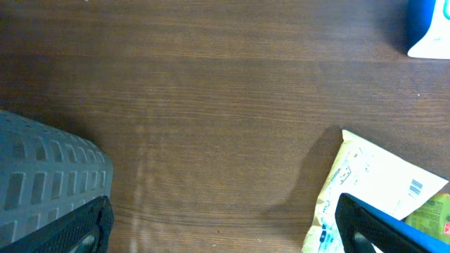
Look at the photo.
How much space is there between your fingertips and the green packet at (429, 218) (cm)?
33.2
